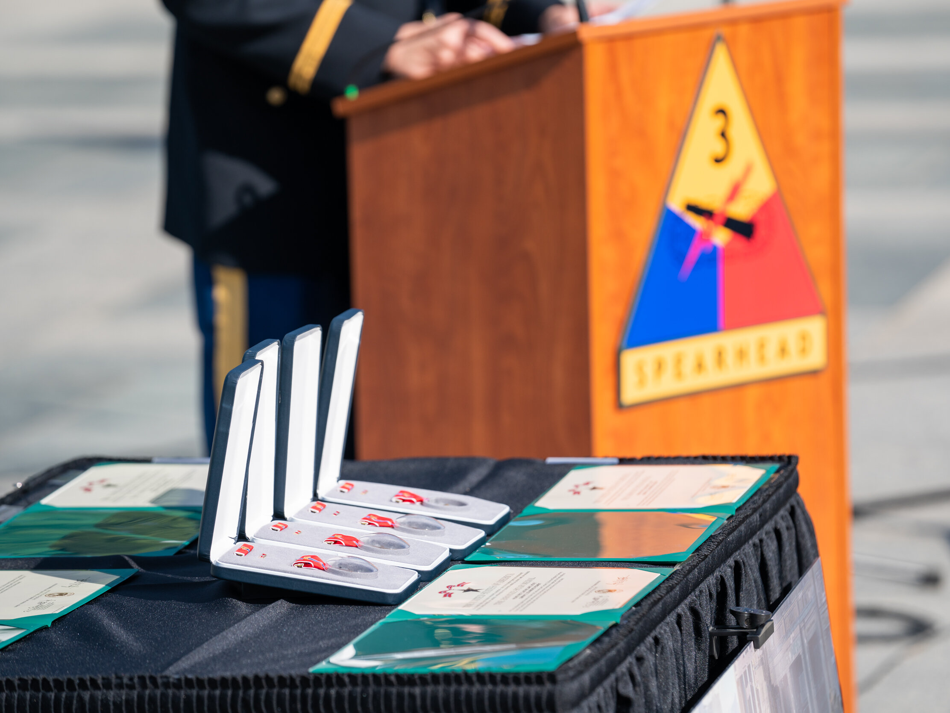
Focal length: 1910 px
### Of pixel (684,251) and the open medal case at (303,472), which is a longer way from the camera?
Pixel (684,251)

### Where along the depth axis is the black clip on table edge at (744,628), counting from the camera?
1.65 meters

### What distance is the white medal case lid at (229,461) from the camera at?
1.59 meters

